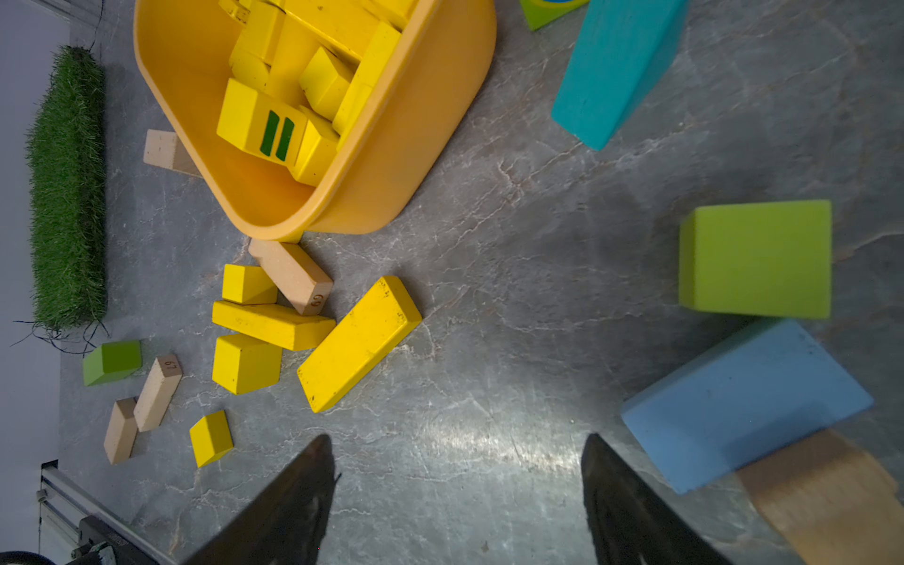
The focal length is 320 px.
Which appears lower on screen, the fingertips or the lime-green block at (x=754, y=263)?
the fingertips

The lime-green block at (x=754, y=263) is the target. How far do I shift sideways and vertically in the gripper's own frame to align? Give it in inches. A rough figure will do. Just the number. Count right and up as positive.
[3, 2]

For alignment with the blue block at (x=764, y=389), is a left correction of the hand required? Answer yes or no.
no

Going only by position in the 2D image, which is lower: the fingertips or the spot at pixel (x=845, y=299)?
the fingertips

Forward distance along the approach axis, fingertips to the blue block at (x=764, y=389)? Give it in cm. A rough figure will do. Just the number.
1

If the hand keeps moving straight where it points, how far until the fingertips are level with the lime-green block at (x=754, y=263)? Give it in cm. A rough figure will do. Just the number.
2

